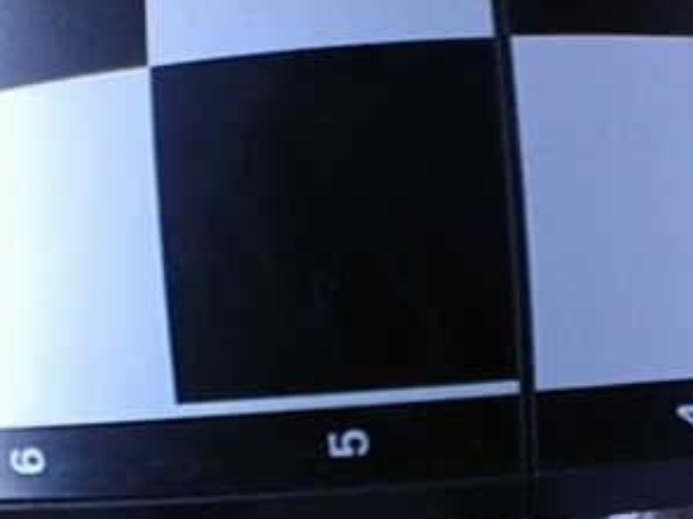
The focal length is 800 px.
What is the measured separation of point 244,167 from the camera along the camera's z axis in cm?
7.2

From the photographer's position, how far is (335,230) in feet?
0.23

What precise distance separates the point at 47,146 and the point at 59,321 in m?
0.02

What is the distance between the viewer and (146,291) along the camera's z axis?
72mm

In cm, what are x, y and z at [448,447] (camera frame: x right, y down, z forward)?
(0.9, 1.7, 7.2)

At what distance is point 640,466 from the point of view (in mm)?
71

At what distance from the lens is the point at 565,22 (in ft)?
0.23

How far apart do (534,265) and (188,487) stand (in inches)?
1.50

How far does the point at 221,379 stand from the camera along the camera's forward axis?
72mm

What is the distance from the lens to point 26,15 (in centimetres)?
7.2

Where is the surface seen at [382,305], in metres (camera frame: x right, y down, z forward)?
(0.003, 0.004, 0.072)

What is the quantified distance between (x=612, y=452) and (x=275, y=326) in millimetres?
34

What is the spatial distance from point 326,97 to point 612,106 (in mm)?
26

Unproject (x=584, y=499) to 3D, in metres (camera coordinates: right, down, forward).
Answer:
(0.023, 0.023, 0.072)

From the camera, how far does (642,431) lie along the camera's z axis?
0.233ft

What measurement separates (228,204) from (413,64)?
2.1cm

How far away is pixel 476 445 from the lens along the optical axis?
7.2 cm
